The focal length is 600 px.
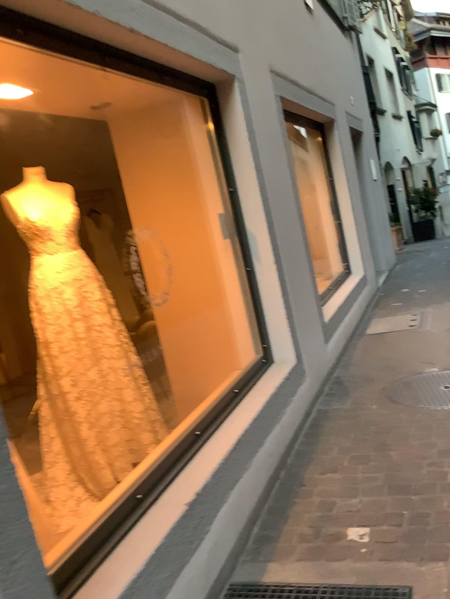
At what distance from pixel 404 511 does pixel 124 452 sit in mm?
1493

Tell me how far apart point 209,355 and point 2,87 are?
6.39ft

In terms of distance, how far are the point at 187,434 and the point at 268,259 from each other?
1.30 meters

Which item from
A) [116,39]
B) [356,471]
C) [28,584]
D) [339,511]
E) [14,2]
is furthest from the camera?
[356,471]

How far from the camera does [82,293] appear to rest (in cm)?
320

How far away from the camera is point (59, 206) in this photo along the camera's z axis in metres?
3.19

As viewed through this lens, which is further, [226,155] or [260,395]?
[226,155]

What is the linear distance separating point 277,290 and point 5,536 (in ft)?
8.17

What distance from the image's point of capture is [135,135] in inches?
142

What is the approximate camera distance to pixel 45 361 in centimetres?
321

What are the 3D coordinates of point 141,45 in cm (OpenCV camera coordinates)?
(-33, -102, 238)

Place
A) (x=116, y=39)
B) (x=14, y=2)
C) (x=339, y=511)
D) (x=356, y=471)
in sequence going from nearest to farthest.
(x=14, y=2) → (x=116, y=39) → (x=339, y=511) → (x=356, y=471)

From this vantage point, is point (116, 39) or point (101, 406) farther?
point (101, 406)

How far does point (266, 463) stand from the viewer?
2836mm

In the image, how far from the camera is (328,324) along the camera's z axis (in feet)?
15.0

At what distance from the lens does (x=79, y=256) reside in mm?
3213

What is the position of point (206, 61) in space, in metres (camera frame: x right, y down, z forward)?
(-0.09, -1.20, 3.02)

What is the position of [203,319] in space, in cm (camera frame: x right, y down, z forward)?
(-13, 12, 370)

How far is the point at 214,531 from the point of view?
223 cm

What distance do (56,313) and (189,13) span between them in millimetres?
1644

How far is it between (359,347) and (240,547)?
113 inches

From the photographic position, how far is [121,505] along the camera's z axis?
2.07 metres

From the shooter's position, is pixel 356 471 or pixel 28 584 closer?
pixel 28 584
